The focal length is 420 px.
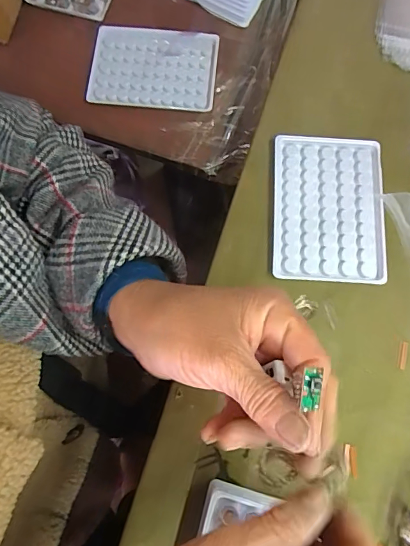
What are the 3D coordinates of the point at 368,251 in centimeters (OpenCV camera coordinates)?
(13.8, -1.8, 35.1)

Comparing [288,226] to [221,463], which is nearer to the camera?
[221,463]

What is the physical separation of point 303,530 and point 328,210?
24.6 cm

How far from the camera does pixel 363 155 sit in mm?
370

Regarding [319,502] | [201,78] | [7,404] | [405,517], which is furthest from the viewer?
[201,78]

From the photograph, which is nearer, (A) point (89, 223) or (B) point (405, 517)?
(A) point (89, 223)

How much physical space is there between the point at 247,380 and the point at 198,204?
0.434 meters

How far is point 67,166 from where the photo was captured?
31.4 centimetres

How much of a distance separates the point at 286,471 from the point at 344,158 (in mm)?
265

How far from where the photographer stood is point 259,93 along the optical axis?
424 millimetres

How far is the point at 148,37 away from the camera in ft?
1.445

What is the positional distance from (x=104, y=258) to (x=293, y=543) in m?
0.176

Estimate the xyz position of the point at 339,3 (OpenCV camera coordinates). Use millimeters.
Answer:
(134, -268, 405)

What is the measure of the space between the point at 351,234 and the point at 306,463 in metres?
0.208

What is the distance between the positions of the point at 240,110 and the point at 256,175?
10.0cm

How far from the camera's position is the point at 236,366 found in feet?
0.684

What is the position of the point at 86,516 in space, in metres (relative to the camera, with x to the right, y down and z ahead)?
(-0.124, 0.255, 0.450)

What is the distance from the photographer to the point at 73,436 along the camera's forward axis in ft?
1.279

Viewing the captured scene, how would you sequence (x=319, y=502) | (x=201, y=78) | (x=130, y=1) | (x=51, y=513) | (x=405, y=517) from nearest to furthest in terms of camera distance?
(x=319, y=502) < (x=405, y=517) < (x=51, y=513) < (x=201, y=78) < (x=130, y=1)

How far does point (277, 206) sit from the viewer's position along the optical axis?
0.360m

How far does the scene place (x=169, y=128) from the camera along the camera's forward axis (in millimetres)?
427

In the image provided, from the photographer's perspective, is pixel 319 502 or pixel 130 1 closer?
pixel 319 502

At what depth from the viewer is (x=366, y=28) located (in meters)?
0.396
